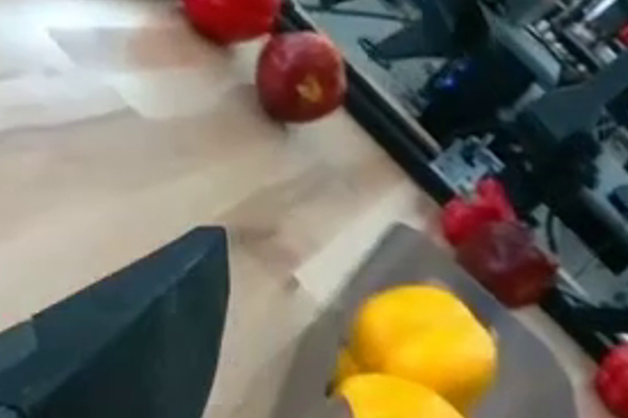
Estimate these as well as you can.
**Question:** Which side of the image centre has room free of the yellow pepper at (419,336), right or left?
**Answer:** left

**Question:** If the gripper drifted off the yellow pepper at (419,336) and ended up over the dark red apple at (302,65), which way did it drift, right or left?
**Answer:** left

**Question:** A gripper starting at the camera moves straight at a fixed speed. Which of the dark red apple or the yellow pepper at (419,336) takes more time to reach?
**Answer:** the dark red apple

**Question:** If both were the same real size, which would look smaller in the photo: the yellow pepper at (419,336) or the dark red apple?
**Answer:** the dark red apple

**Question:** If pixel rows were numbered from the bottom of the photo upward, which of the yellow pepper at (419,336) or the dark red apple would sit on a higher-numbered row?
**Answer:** the dark red apple

